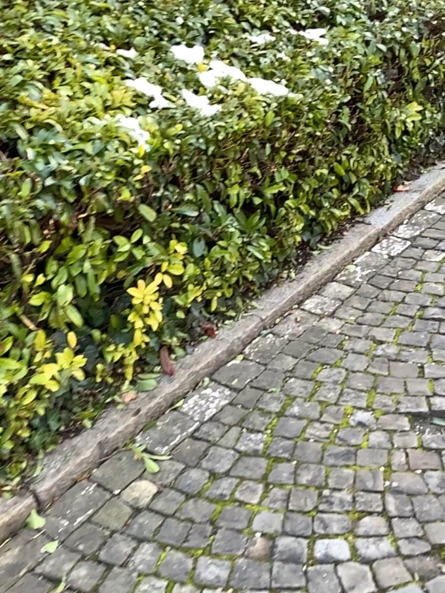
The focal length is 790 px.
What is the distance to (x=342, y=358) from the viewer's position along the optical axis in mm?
2853

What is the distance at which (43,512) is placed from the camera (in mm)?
2190

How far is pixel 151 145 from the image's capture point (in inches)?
102

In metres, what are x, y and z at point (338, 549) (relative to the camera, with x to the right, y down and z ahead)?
(0.30, 0.65, 2.04)

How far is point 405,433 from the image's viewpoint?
2449mm

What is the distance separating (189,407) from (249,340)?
1.48 feet

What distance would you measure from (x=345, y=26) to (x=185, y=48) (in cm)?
104

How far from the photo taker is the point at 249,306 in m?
3.14

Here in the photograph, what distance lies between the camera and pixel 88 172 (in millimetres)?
2393

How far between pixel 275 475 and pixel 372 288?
4.08ft

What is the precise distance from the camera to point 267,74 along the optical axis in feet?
10.6

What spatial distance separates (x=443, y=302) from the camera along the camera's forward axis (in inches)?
125

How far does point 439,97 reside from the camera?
441 centimetres

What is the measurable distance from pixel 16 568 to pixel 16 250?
85 cm

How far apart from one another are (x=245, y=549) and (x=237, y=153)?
1.52 meters

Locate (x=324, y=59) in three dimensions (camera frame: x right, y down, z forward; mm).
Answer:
(451, -1054, 3499)

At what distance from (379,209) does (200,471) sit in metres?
2.12

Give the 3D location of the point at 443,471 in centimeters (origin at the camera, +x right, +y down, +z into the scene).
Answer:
(63, 50, 228)
